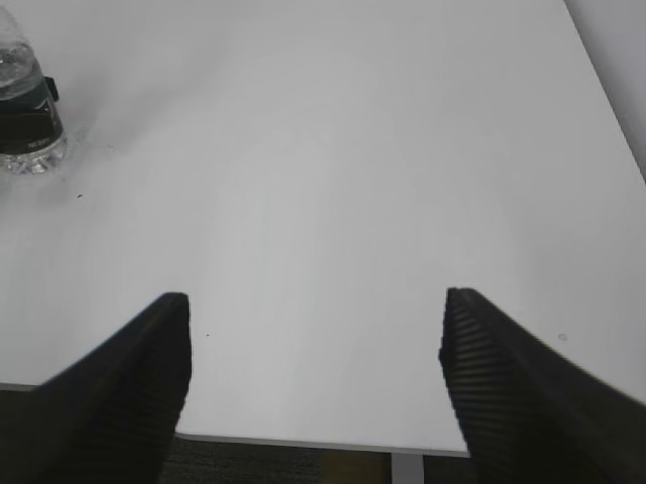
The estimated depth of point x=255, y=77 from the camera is 530mm.
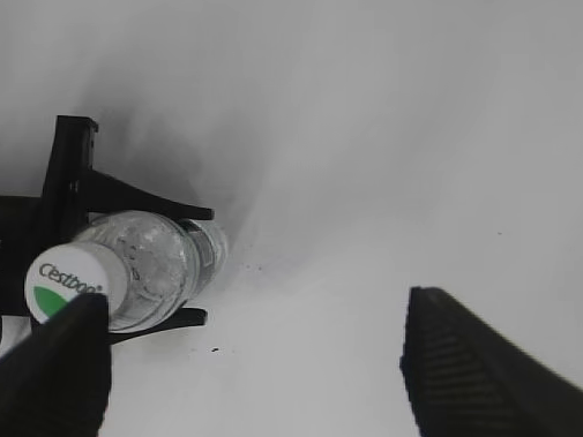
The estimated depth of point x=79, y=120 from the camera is 317mm.
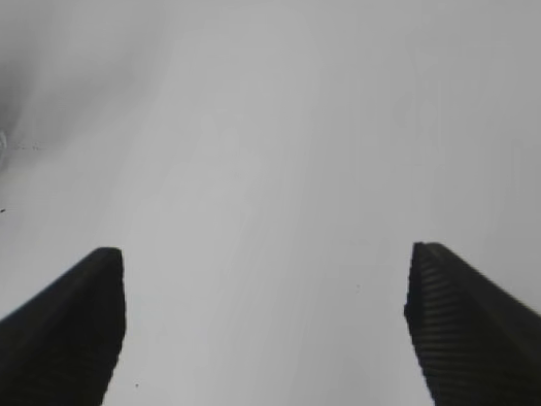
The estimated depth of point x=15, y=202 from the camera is 411mm.
